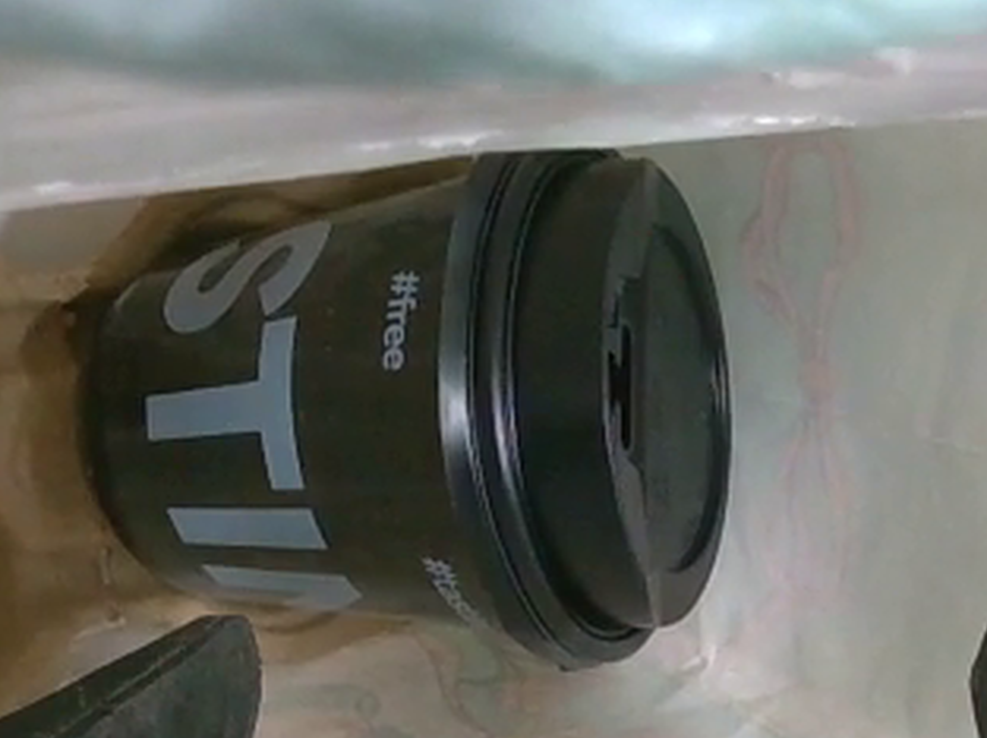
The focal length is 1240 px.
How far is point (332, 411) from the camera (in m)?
0.181
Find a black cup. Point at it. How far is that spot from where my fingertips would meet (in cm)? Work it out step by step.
Where the fingertips would meet: at (616, 650), depth: about 14.9 cm
Black cup: at (433, 402), depth: about 17.1 cm
Ahead = object depth - fingertip depth = 17.1 - 14.9 = 2.2 cm
Right of the fingertips: about -2.5 cm
Down from the fingertips: about -3.1 cm
Distance = sqrt(ahead^2 + right^2 + down^2) = sqrt(2.2^2 + (-2.5)^2 + (-3.1)^2) = 4.5 cm
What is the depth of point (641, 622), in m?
0.200
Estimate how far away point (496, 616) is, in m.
0.185
